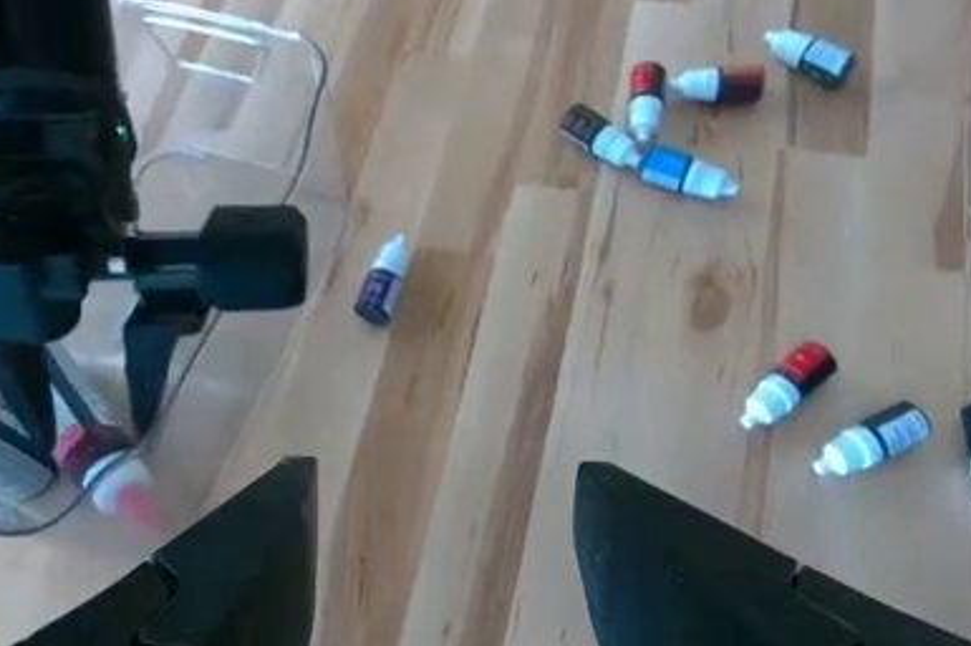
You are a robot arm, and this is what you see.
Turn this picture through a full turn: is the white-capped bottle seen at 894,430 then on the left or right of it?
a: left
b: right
b
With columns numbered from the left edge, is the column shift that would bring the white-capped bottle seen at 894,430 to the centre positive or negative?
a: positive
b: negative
b
